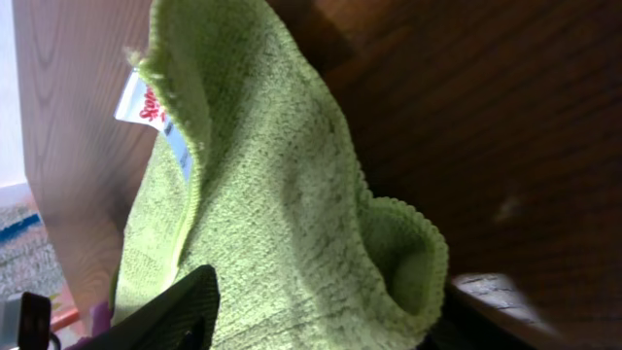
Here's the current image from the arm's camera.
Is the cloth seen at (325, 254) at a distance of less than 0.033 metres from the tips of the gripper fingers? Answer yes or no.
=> Yes.
